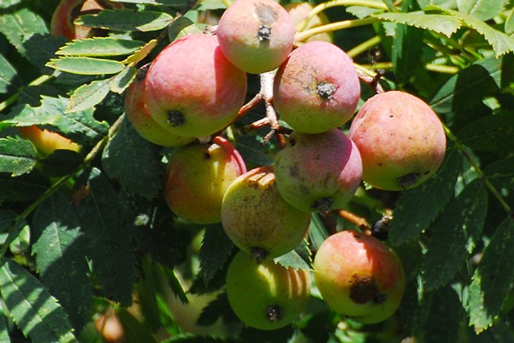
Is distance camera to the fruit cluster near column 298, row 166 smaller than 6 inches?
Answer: no
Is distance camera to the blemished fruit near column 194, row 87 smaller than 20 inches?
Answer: yes
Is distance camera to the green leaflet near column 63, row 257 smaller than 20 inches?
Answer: yes
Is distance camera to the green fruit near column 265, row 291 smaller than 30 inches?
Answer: yes
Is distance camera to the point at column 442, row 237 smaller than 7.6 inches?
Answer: no
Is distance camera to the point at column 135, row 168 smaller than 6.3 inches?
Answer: no
